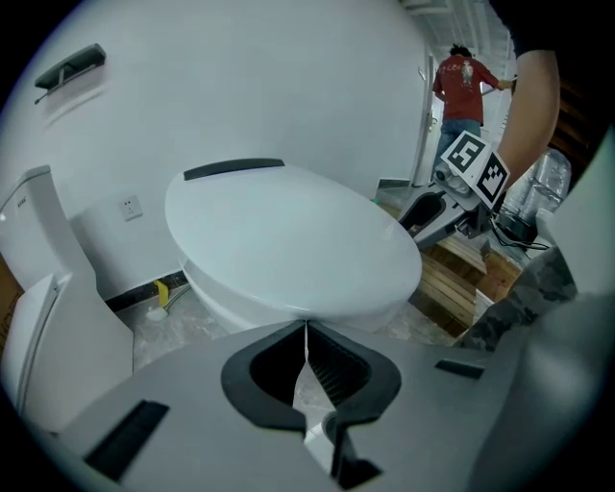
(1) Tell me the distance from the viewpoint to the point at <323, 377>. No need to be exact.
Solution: I'd say 8 cm.
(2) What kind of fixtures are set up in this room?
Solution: White toilets
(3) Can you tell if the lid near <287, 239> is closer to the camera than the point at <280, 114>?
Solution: yes
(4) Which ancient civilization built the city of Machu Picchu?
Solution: The Inca civilization built Machu Picchu.
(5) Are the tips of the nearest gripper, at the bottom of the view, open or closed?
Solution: The tips of the nearest gripper are closed together.
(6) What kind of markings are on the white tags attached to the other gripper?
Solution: The tags have black-and-white square marker patterns on them.
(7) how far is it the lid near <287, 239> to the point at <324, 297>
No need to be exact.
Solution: Estimated: 7 cm.
